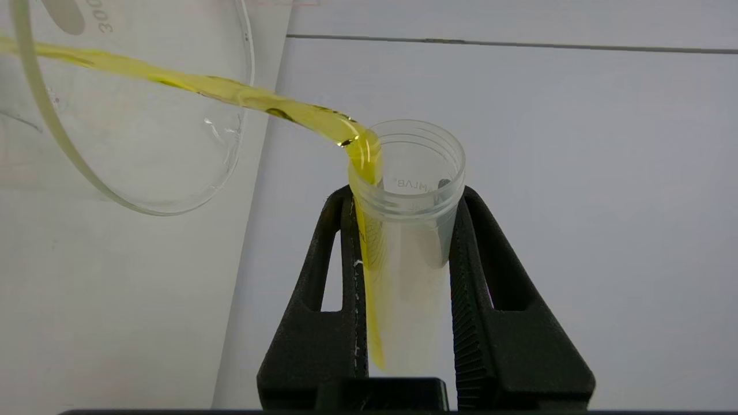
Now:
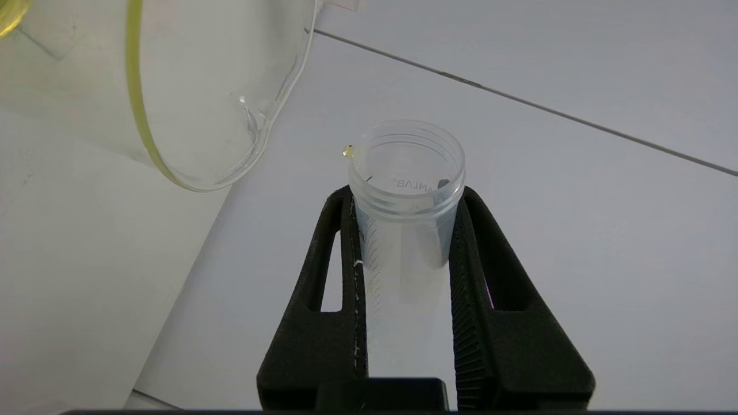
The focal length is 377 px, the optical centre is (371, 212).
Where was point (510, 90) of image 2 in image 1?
[500, 38]
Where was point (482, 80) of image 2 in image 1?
[469, 36]
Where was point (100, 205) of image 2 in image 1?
[126, 253]
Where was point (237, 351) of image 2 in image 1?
hidden
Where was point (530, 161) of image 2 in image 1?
[538, 105]
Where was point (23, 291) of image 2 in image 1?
[79, 345]
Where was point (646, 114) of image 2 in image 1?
[655, 21]
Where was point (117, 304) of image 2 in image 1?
[170, 339]
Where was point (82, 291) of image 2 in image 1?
[132, 334]
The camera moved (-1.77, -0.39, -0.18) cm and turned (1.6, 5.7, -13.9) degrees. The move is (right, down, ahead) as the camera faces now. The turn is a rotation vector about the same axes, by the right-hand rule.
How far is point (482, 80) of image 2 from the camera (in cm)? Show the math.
Match in image 1: (469, 36)
Lens distortion: small
Without the rotation = (469, 36) rotated by (-1.6, -5.7, 13.9) degrees = (466, 76)
Parallax in x = 466 - 482 = -16 px
Pixels from centre = 466 - 371 = 95 px
Depth = (focal length * move right - pixels from centre * move ahead) / parallax = (377 * (-1.77) - 95 * (-0.18)) / (-16) = (-667.29 - (-17.1)) / (-16) = -650.19 / (-16) = 40.6 cm
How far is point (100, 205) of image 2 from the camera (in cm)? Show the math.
Match in image 1: (126, 253)
Lens distortion: small
Without the rotation = (126, 253) rotated by (-1.6, -5.7, 13.9) degrees = (64, 198)
Parallax in x = 64 - 100 = -36 px
Pixels from centre = 64 - 371 = -307 px
Depth = (focal length * move right - pixels from centre * move ahead) / parallax = (377 * (-1.77) - (-307) * (-0.18)) / (-36) = (-667.29 - 55.26) / (-36) = -722.55 / (-36) = 20.1 cm
